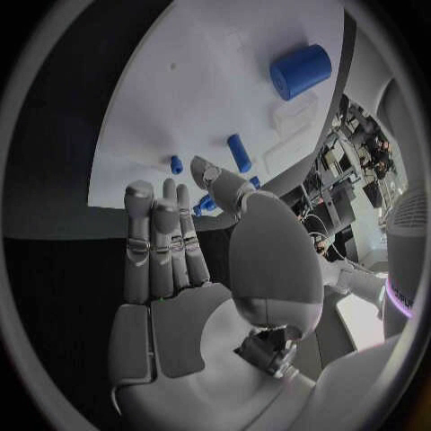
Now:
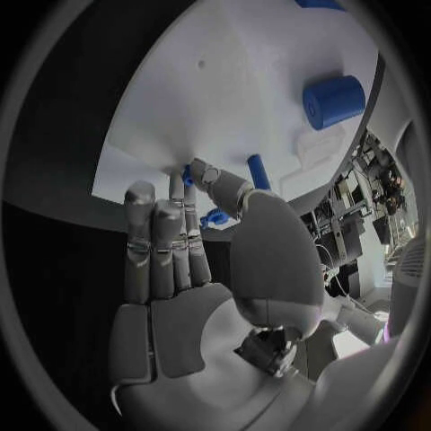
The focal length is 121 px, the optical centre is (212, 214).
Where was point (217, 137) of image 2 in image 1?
[197, 126]
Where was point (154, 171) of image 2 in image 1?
[147, 169]
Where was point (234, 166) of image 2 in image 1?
[216, 149]
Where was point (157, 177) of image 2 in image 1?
[150, 175]
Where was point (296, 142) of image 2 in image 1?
[272, 117]
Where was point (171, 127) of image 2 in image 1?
[155, 125]
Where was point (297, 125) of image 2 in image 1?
[270, 100]
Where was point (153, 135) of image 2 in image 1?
[140, 135]
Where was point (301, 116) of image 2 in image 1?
[272, 92]
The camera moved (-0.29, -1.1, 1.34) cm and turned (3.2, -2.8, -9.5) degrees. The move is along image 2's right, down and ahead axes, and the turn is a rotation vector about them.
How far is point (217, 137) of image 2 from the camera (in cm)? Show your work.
Match in image 1: (197, 126)
Lens distortion: too large to triangulate
Depth by eye ≈ 10.6 cm
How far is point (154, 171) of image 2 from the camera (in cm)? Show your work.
Match in image 1: (147, 169)
Lens distortion: too large to triangulate
Depth by eye ≈ 13.8 cm
